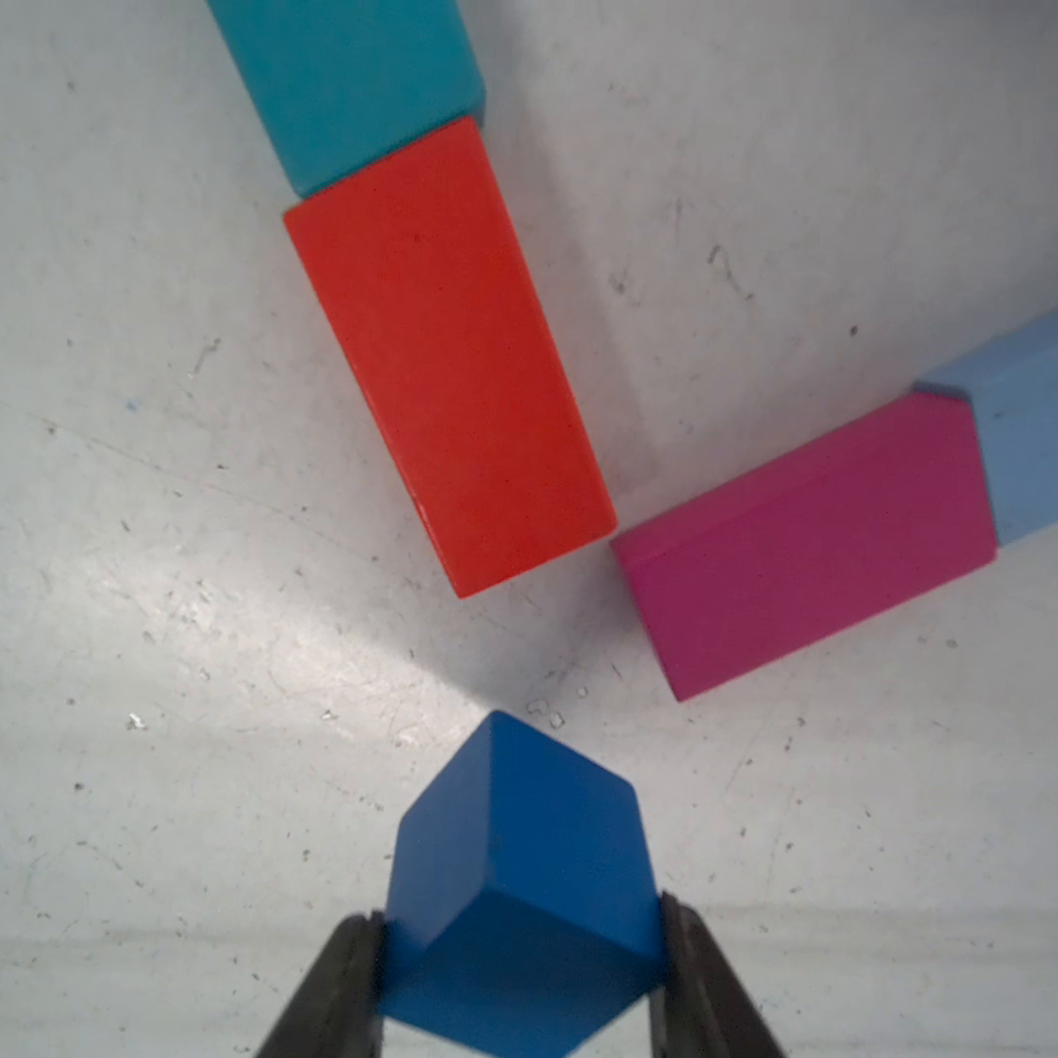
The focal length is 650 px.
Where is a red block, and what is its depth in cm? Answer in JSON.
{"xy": [447, 361], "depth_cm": 9.8}
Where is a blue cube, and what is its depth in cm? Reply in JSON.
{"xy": [520, 861], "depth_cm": 8.1}
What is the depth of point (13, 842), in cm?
13.8
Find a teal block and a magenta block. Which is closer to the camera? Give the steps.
Teal block: at (358, 79), depth ≈ 8.7 cm
Magenta block: at (807, 541), depth ≈ 11.0 cm
Compare the depths: 8.7 < 11.0
Answer: teal block
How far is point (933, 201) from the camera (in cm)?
10.8
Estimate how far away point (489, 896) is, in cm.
7.6
